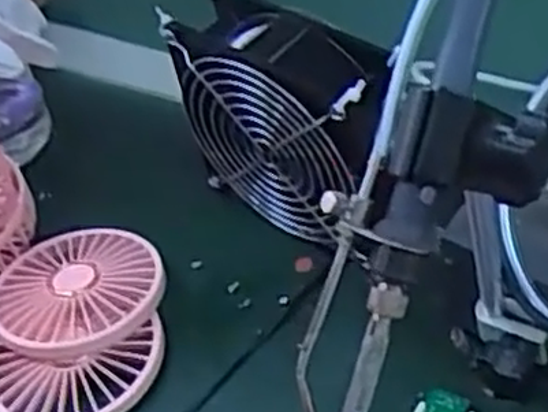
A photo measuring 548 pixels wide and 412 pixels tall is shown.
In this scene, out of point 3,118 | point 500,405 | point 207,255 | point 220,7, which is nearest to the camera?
point 500,405

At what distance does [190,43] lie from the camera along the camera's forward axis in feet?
1.480

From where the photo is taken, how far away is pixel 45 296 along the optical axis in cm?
47.6

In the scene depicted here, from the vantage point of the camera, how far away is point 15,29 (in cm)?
49.2

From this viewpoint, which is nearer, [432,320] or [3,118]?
[432,320]

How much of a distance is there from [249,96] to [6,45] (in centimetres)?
13.1

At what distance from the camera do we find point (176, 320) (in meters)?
0.488

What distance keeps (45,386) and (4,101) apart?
182 mm

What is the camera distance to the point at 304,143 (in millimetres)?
435

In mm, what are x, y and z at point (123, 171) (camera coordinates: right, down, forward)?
(-92, -21, 585)

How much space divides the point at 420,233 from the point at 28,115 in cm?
33.5

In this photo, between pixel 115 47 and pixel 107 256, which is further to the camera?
pixel 115 47

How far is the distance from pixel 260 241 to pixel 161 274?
58 mm

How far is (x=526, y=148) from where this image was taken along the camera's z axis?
0.961 feet

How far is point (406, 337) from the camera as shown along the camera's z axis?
45.2 cm

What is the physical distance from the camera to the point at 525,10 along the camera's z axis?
65.9 centimetres

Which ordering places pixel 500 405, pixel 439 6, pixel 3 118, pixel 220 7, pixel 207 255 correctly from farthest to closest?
pixel 3 118
pixel 207 255
pixel 220 7
pixel 500 405
pixel 439 6

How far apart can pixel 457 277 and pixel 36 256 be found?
0.721ft

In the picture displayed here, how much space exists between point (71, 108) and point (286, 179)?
0.185m

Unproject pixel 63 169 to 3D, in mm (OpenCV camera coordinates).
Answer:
(-130, -23, 591)

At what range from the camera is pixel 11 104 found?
0.554 meters

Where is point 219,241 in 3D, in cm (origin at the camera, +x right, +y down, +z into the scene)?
(-3.0, 2.0, 51.7)
